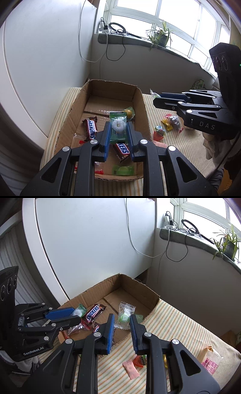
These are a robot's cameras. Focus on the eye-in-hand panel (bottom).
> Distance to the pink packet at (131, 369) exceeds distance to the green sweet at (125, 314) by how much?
2.7 cm.
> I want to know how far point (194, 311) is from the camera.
55.9 cm.
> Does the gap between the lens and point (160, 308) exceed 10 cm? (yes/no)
Yes.
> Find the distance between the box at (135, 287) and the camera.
28.8 cm.
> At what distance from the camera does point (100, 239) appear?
29.1 cm.
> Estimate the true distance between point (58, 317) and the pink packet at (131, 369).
18.9 cm.
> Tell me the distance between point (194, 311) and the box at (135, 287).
62.2 cm.
